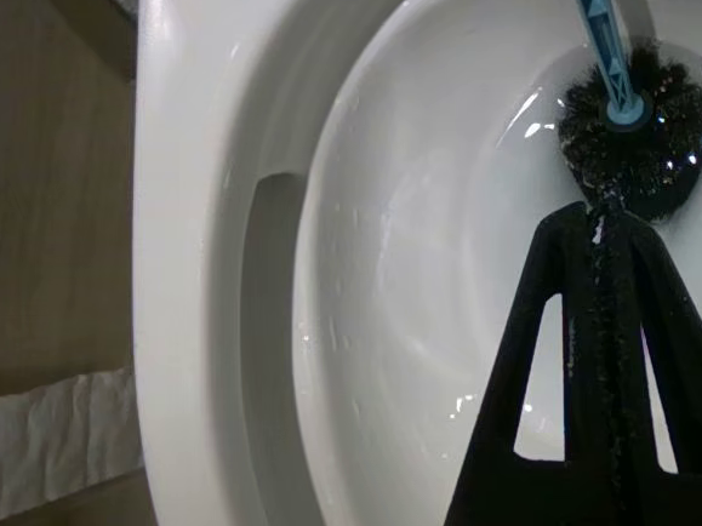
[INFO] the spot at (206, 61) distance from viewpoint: 35.3 cm.
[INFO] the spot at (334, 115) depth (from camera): 40.2 cm.
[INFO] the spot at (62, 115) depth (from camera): 72.0 cm.
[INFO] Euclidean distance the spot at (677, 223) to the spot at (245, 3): 25.0 cm.
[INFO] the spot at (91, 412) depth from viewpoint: 69.5 cm.
